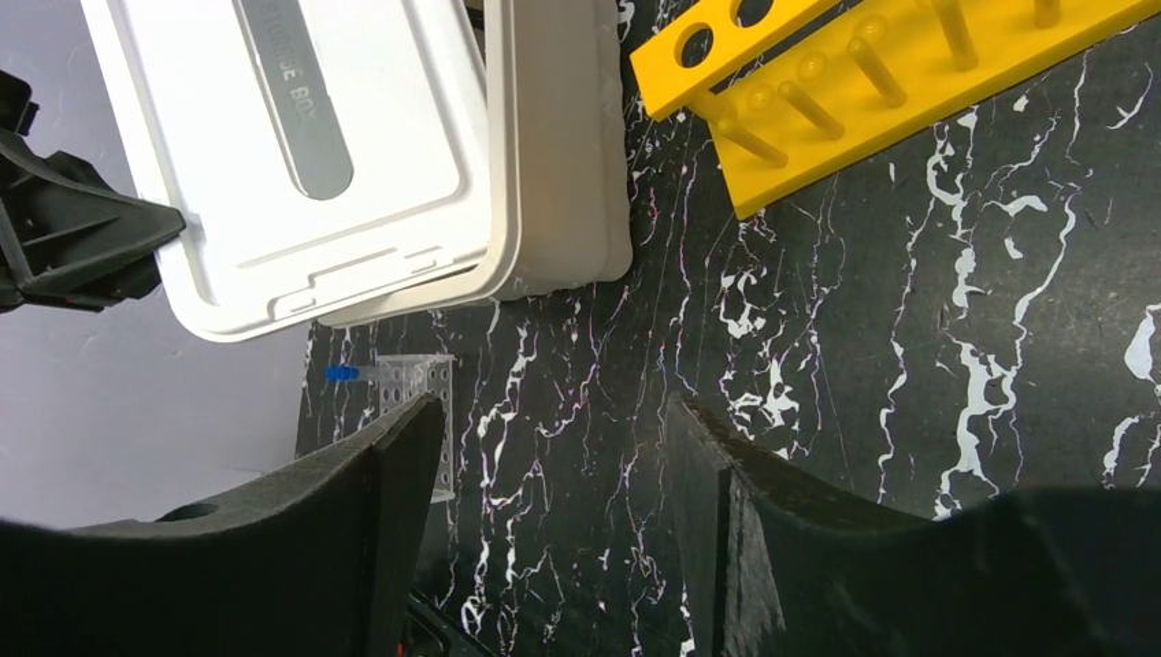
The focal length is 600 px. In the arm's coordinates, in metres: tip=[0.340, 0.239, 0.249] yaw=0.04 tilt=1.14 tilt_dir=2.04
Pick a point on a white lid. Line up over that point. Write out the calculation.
White lid: pixel (244, 147)
Going straight down, the gripper lands at: (851, 395)
Gap right in the image ≈ -0.251 m
Gap up in the image ≈ 0.143 m
Image right, in the arm's axes = (cos(yaw), sin(yaw)) = (cos(0.04), sin(0.04)) = (0.999, 0.040)
Image up, in the arm's axes = (-sin(yaw), cos(yaw)) = (-0.040, 0.999)
Move = gap right × image right + gap up × image up = -0.251 × (0.999, 0.040) + 0.143 × (-0.040, 0.999) = (-0.256, 0.133) m
Target = tip + move = (0.340, 0.239) + (-0.256, 0.133) = (0.084, 0.372) m
Length of the move = √((-0.256)² + 0.133²) = 0.288 m
Lined up before the move (within 0.02 m)? 0.288 ≥ 0.02, so no
